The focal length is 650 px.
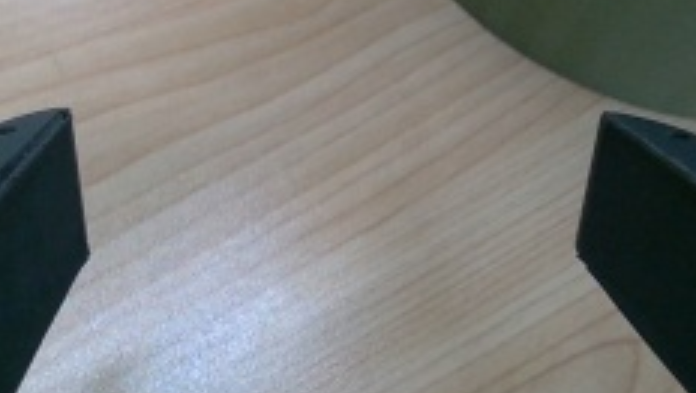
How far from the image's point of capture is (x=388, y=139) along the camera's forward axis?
0.566ft

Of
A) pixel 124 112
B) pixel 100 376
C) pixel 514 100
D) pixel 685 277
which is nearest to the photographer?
pixel 685 277

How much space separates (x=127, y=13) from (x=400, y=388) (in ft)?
0.408

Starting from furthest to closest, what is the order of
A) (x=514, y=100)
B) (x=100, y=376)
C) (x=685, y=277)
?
(x=514, y=100), (x=100, y=376), (x=685, y=277)

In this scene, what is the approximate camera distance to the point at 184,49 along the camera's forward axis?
175 millimetres

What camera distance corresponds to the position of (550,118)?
189 mm

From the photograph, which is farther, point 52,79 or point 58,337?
point 52,79

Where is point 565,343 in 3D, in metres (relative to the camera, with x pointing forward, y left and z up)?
(0.150, -0.048, -0.033)

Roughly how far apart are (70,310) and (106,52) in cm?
7.4

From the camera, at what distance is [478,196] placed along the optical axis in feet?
0.552

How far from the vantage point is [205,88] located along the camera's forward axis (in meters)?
0.169

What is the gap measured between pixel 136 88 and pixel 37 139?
8.2 centimetres

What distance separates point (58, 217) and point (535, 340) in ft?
0.346

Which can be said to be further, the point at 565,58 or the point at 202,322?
the point at 565,58

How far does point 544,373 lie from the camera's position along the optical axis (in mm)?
145

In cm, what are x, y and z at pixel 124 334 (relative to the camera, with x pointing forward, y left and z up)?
(13.0, 4.6, -2.8)

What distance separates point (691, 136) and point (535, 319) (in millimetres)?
68

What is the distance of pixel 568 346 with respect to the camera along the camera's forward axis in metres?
0.150

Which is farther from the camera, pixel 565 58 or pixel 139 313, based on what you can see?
pixel 565 58

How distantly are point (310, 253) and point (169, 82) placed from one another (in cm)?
6.1

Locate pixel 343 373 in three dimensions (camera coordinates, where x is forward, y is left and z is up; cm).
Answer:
(13.6, 0.1, -3.6)

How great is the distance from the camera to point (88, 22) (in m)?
0.174

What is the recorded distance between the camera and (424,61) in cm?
19.2
